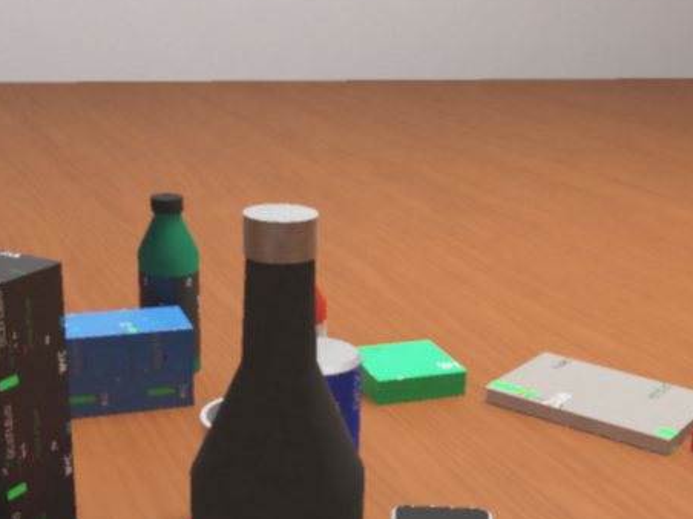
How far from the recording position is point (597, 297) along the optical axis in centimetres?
136.5

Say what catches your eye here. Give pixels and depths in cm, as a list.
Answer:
- book (603, 401): 100.0 cm

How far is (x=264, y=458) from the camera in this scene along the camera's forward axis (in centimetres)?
44.6

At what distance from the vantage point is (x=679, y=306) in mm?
1339

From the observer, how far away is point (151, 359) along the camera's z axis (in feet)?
3.217

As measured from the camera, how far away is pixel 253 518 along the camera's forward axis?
44.5cm

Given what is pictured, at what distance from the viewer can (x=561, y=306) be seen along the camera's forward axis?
132.4 centimetres

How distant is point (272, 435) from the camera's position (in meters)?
0.447
